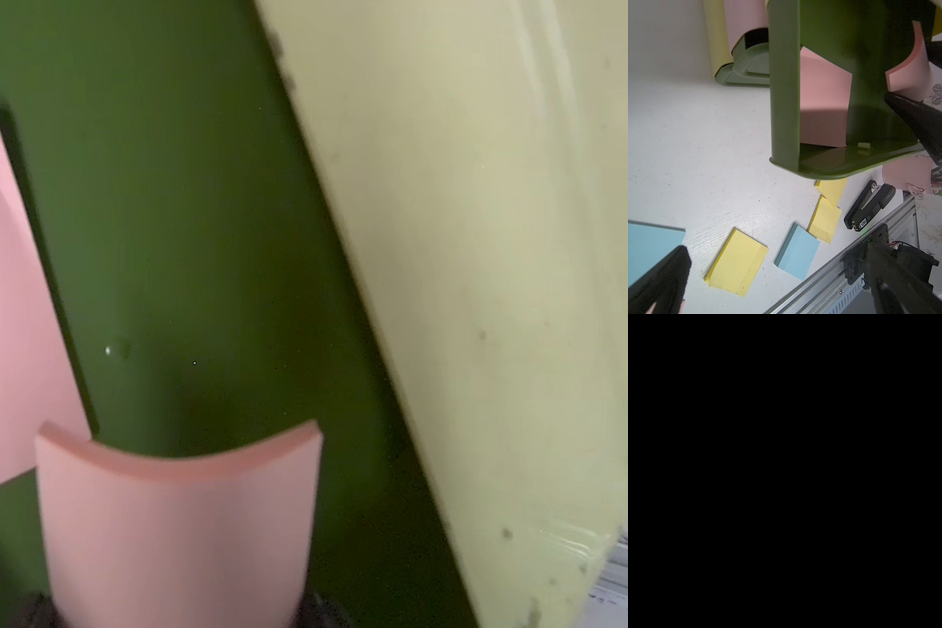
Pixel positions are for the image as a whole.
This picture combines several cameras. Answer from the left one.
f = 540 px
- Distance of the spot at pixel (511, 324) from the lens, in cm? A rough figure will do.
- Estimated at 13cm.
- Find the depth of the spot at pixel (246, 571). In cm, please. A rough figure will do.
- I'd estimate 8cm.
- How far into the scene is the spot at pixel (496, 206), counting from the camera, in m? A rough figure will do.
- Depth: 0.12m.
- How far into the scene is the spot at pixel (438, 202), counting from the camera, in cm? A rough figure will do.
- The camera is 11cm from the spot at pixel (438, 202).
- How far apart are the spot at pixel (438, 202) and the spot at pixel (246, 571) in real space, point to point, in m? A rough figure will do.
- My estimate is 0.07m.
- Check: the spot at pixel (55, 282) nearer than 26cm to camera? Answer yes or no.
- yes
